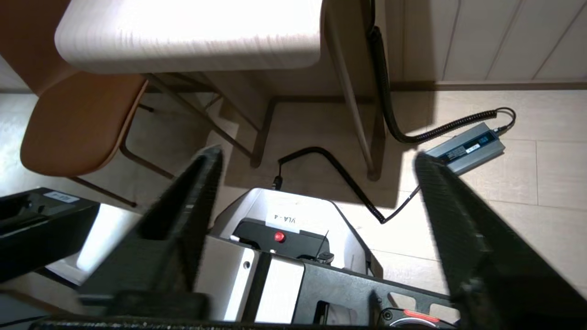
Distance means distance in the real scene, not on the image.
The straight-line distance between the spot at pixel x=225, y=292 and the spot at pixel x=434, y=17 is 0.802 metres.
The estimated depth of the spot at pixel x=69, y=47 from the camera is 0.483 metres.
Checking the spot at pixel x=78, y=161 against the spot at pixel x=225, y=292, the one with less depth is the spot at pixel x=225, y=292.
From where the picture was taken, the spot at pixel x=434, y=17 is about 0.760 metres away.
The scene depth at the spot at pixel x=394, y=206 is 0.985 metres.
